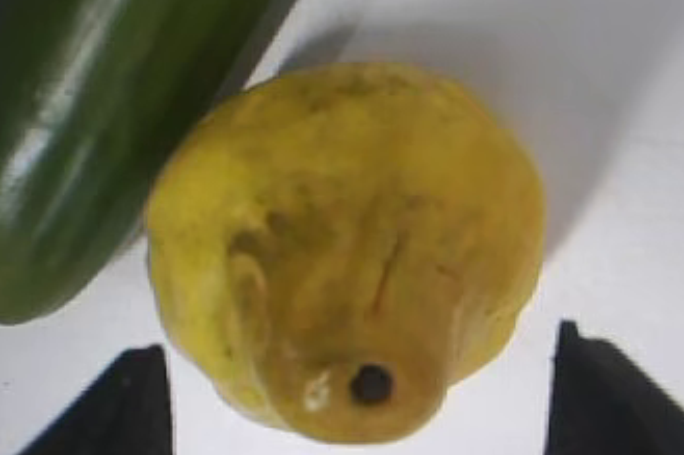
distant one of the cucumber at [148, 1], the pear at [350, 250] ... The cucumber.
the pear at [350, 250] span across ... 0.066 m.
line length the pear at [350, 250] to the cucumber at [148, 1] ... 0.068 m.
